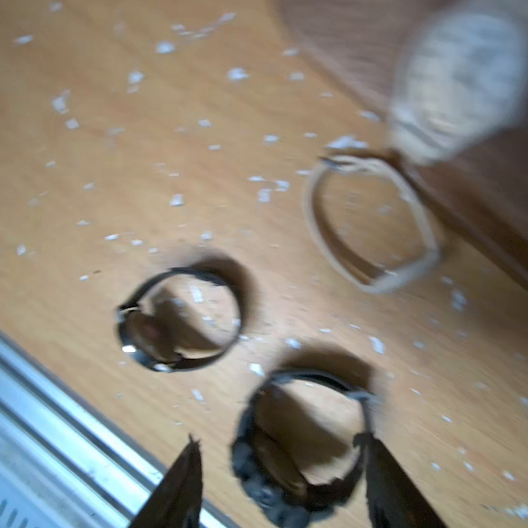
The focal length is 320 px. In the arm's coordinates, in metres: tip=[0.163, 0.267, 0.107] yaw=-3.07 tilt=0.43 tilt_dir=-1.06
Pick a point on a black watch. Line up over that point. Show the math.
Black watch: pixel (293, 502)
Spot straight below the gripper: (309, 354)
Offset right in the image ≈ -0.004 m
Offset up in the image ≈ -0.057 m
Image right, in the arm's axes = (cos(yaw), sin(yaw)) = (cos(-3.07), sin(-3.07)) = (-0.997, -0.072)
Image up, in the arm's axes = (-sin(yaw), cos(yaw)) = (0.072, -0.997)
Move = offset right · image right + offset up · image up = -0.004 · (-0.997, -0.072) + (-0.057) · (0.072, -0.997) = (0.000, 0.057) m
New position = tip + move = (0.163, 0.267) + (0.000, 0.057) = (0.163, 0.324) m
Distance to move = √(0.000² + 0.057²) = 0.057 m
Lined up to begin with (within 0.02 m)? 0.057 ≥ 0.02, so no
